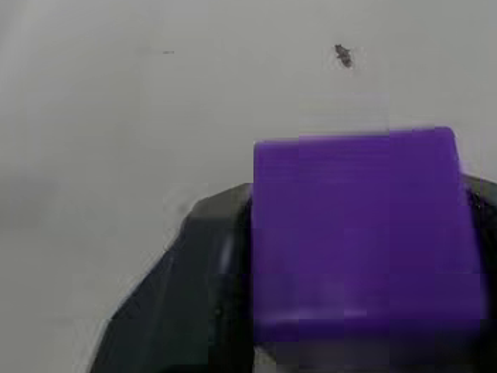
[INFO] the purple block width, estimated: 2.9 centimeters
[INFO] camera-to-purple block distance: 7.2 centimeters
